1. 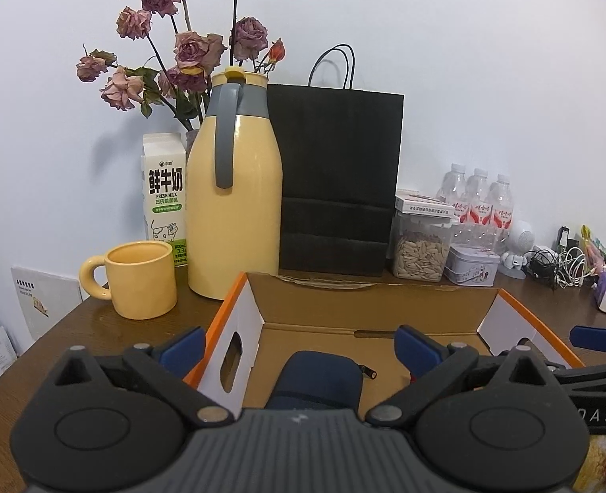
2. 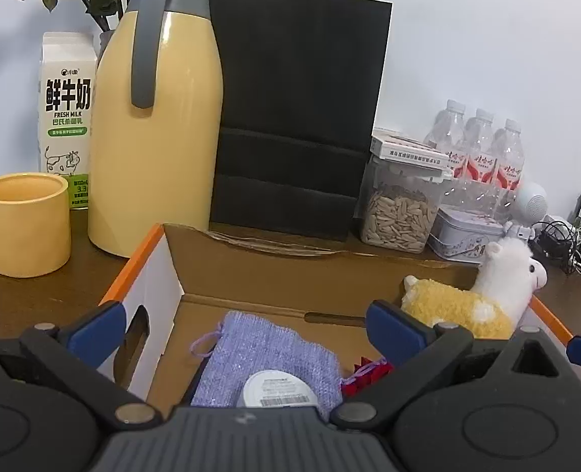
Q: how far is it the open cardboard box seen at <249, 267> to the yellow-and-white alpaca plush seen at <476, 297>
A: 19.1 cm
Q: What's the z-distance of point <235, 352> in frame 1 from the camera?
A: 24.0 cm
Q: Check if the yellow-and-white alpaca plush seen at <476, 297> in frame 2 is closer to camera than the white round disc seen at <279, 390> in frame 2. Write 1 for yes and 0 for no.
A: 0
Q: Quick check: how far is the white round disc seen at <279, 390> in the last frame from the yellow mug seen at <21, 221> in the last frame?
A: 26.0 cm
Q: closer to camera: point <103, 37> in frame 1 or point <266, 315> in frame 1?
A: point <266, 315> in frame 1
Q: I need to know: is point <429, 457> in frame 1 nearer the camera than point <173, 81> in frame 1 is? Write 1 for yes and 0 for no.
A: 1
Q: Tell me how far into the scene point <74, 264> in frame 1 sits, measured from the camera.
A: 68.7 cm
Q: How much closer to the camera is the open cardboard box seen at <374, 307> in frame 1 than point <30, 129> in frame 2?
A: 20.6 cm
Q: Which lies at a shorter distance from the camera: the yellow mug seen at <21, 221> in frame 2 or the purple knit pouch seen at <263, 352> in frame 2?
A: the purple knit pouch
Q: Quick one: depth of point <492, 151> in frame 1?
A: 56.1 cm
